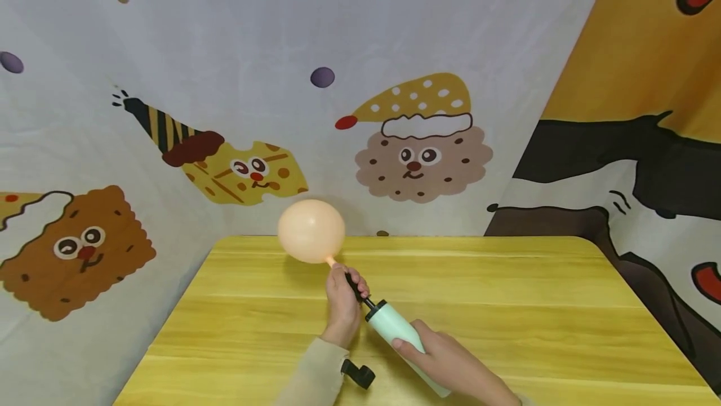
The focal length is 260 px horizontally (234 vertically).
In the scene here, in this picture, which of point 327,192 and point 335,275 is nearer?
point 335,275

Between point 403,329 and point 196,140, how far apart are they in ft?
1.75

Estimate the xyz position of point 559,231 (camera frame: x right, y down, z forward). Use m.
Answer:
(0.517, 0.080, 0.677)

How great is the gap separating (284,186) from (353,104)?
262mm

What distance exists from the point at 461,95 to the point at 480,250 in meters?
0.44

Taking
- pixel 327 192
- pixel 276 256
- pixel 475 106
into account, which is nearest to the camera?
pixel 475 106

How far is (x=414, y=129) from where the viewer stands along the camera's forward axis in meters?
0.47

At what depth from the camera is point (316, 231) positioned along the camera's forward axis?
519 mm

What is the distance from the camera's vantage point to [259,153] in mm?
534

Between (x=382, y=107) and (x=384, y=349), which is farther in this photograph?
(x=384, y=349)

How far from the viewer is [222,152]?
0.54 metres

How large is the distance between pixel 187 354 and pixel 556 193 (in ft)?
2.82

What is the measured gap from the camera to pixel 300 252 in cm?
53.0

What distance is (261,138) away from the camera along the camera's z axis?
0.50m

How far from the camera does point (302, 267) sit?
0.64 metres

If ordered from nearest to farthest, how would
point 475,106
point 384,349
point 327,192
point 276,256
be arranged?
point 475,106, point 384,349, point 327,192, point 276,256

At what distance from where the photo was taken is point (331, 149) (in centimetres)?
51.4

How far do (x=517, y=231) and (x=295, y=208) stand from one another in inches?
22.39

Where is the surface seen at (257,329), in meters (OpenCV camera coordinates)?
(-0.211, 0.291, 0.550)

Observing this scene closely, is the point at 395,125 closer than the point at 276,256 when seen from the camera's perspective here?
Yes

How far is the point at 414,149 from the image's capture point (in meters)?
0.51

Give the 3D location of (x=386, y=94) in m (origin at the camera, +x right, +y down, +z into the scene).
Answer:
(0.045, -0.193, 0.426)

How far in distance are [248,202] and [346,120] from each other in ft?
1.16
